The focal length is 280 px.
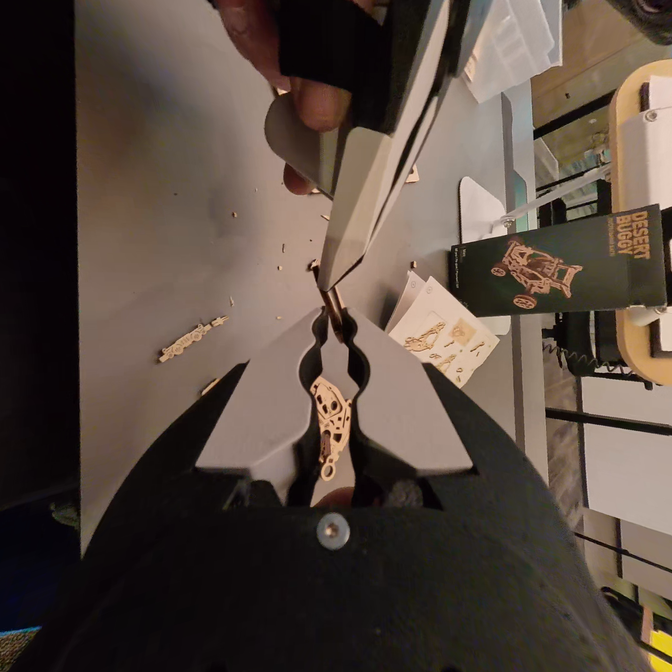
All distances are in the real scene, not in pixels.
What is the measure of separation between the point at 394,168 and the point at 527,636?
130 millimetres

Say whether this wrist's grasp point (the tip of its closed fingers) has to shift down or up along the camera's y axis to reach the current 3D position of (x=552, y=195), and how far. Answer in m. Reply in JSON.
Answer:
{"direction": "up", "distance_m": 0.174}

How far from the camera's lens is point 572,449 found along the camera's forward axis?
3586 mm

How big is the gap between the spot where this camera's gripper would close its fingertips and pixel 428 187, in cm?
27.9

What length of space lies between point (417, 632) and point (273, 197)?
22.8 centimetres

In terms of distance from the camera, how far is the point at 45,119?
0.444 ft

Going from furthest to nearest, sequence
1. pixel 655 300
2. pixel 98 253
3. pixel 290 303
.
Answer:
pixel 655 300, pixel 290 303, pixel 98 253

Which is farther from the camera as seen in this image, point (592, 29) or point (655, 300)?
point (592, 29)

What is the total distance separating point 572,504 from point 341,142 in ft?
16.281

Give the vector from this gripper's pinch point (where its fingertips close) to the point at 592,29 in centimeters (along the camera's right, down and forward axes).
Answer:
(201.6, -239.9, 206.8)

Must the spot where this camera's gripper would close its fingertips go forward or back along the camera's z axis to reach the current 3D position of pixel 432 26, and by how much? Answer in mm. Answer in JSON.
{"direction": "back", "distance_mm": 69}

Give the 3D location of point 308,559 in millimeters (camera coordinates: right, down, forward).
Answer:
(-4, 36, 46)

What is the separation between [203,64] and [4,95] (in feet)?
0.341

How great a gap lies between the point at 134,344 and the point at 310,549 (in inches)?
5.85

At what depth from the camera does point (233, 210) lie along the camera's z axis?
18.7 cm

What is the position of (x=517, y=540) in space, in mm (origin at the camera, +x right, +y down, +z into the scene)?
(33, 38, 52)

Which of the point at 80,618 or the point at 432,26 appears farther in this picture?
the point at 432,26

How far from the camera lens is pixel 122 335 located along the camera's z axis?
0.147 m

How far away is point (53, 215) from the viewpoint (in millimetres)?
136

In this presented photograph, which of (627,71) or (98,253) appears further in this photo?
(627,71)

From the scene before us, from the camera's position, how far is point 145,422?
0.152 meters

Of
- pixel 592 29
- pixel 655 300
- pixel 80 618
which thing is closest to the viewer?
pixel 80 618

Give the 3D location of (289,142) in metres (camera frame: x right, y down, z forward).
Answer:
(-0.019, -0.080, 0.117)

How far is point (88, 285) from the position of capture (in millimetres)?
139

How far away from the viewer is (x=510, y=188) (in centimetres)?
52.8

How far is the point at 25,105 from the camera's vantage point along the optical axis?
0.131 metres
